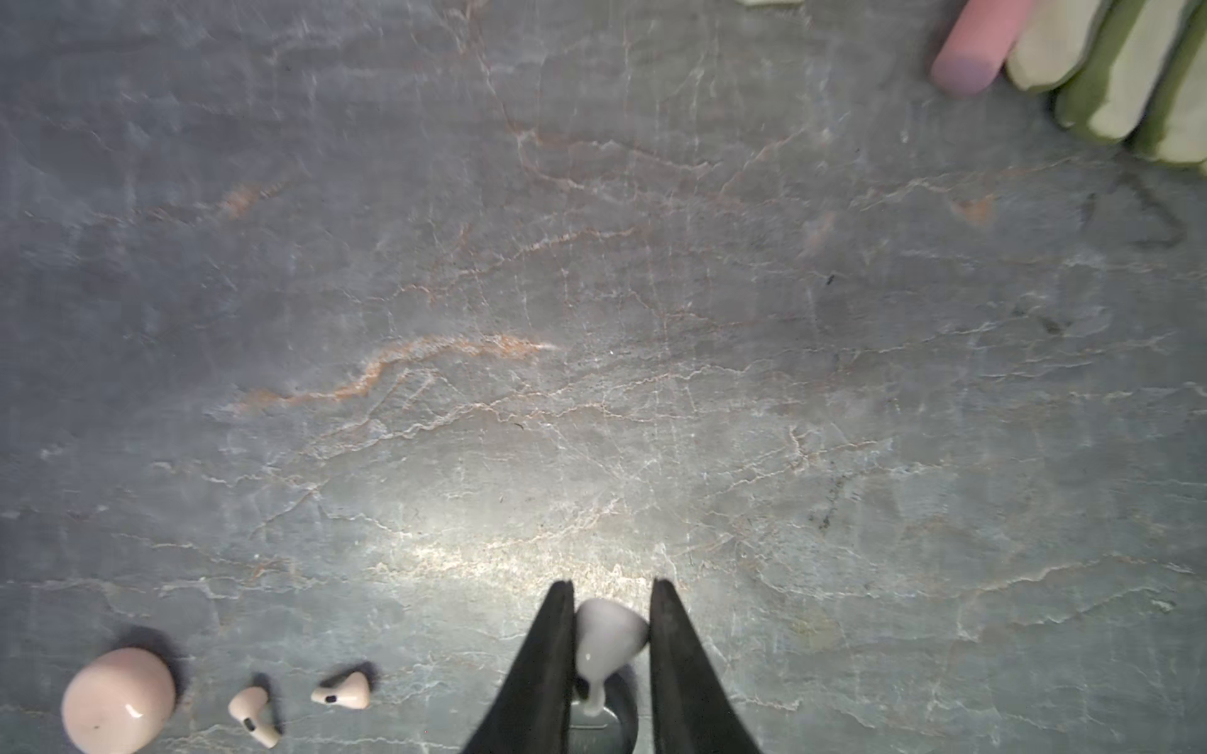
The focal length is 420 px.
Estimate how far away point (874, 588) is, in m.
0.213
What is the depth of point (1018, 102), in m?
0.207
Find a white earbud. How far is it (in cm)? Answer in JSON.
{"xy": [349, 695], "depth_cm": 21.8}
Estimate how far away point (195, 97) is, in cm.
22.8
